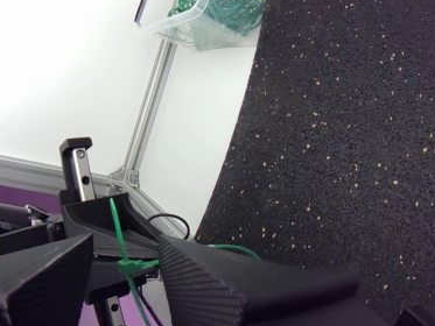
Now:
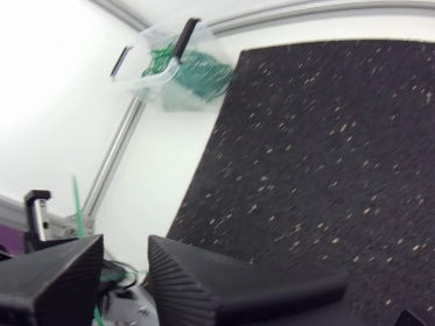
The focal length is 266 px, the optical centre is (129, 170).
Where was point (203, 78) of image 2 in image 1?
[235, 11]
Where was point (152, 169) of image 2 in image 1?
[193, 112]
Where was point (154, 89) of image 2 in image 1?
[183, 28]
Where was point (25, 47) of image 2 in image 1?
[37, 9]
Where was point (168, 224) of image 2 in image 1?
[217, 169]
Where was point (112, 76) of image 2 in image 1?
[136, 21]
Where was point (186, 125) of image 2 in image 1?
[223, 61]
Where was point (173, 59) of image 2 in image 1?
out of view
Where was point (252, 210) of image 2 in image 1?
[306, 149]
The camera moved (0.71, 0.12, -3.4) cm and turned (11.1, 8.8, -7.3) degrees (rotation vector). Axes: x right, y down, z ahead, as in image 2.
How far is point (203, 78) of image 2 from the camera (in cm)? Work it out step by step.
Same point in image 1: (235, 11)
Lens distortion: too large to triangulate
Estimated depth ≈ 51.6 cm
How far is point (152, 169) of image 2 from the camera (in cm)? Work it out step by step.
Same point in image 1: (193, 112)
Lens distortion: small
Corrected for the turn = (193, 112) rotated by (-11.1, -8.8, 7.3) degrees = (153, 171)
Disparity in y = 171 − 169 = 2 px, too small to triangulate
Estimated depth ≈ 68.3 cm
